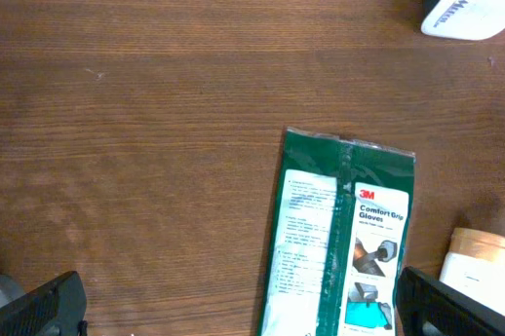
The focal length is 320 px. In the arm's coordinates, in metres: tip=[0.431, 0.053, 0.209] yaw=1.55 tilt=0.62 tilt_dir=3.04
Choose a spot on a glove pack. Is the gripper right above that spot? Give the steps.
Glove pack: at (339, 254)
Going straight down, the gripper lands at: (228, 246)
Gap right in the picture: about 0.107 m
Gap up in the picture: about -0.006 m
Picture right, in the arm's axes = (cos(yaw), sin(yaw)) = (cos(1.55), sin(1.55)) = (0.021, 1.000)
Picture up, in the arm's axes = (-sin(yaw), cos(yaw)) = (-1.000, 0.021)
Move = gap right * picture right + gap up * picture up = 0.107 * (0.021, 1.000) + (-0.006) * (-1.000, 0.021) = (0.008, 0.107) m
Target = tip + move = (0.431, 0.053) + (0.008, 0.107) = (0.439, 0.160) m
Distance to move = sqrt(0.008^2 + 0.107^2) = 0.107 m
Lined up (within 0.02 m)? 0.107 >= 0.02, so no
